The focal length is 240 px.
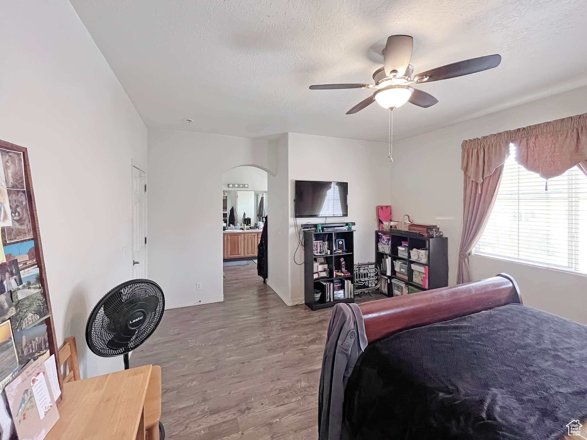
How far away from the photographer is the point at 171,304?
3.73 metres

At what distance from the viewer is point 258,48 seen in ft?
5.72

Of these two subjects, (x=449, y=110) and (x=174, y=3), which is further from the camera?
(x=449, y=110)

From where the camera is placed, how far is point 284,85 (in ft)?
7.51

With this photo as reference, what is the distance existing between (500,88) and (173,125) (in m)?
3.84

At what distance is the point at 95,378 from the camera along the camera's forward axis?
1064mm

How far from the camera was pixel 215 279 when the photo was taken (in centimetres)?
397

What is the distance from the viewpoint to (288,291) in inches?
152

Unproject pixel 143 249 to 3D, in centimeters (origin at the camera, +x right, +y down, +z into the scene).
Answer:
(-204, 41, 331)

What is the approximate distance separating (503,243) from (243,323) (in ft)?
11.2

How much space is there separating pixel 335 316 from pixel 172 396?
5.13 feet

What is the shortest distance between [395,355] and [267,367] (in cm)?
145

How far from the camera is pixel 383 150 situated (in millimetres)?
4469

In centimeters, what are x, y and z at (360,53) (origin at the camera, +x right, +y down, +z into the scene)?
(49, -122, 180)

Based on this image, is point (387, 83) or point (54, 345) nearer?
point (54, 345)

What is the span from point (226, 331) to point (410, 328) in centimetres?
223

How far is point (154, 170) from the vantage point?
3580 mm

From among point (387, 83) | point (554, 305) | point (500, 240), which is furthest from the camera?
point (500, 240)

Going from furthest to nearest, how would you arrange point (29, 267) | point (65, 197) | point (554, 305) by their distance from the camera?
point (554, 305) → point (65, 197) → point (29, 267)

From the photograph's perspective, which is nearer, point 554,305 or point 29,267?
point 29,267

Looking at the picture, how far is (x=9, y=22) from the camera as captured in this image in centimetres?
86

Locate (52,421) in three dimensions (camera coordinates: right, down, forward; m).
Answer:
(-0.80, 0.67, 0.81)

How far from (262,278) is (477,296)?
3.91 meters
